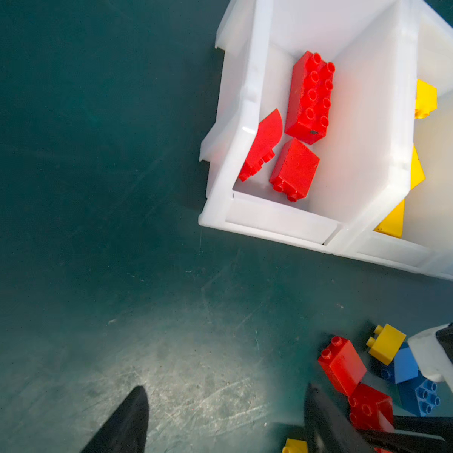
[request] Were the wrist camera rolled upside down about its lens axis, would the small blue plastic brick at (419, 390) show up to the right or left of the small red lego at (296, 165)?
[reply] left
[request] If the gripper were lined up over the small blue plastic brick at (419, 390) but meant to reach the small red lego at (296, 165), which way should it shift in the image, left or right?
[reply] left
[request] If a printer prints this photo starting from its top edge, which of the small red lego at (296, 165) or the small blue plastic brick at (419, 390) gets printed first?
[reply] the small red lego
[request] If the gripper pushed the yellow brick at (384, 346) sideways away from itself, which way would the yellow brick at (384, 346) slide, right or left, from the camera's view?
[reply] right
